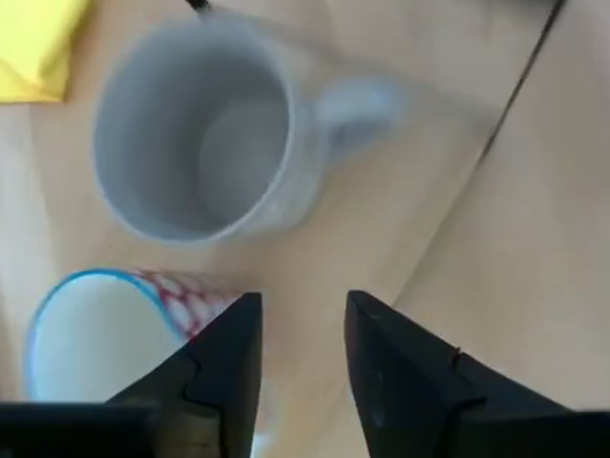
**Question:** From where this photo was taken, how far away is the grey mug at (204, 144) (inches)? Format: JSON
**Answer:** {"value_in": 11.2}

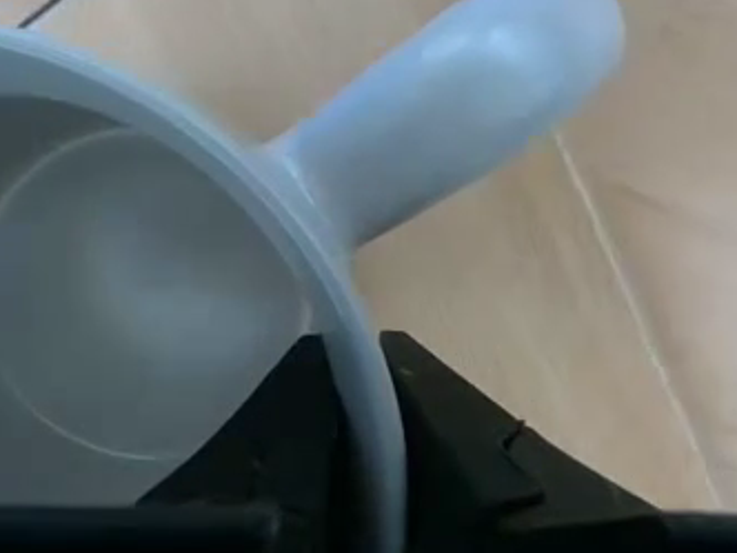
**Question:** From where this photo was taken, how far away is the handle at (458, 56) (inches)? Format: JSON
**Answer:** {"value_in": 4.1}

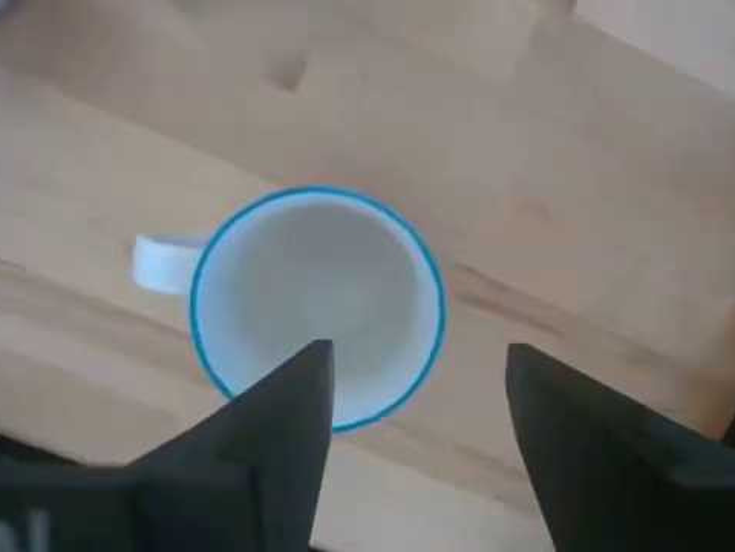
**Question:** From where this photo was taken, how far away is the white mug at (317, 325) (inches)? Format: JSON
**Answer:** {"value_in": 7.2}

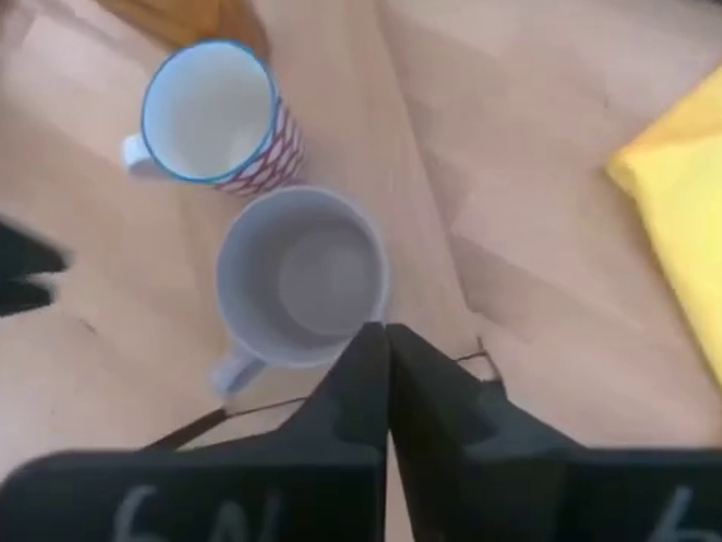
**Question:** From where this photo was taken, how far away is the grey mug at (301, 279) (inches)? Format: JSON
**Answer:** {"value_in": 14.6}

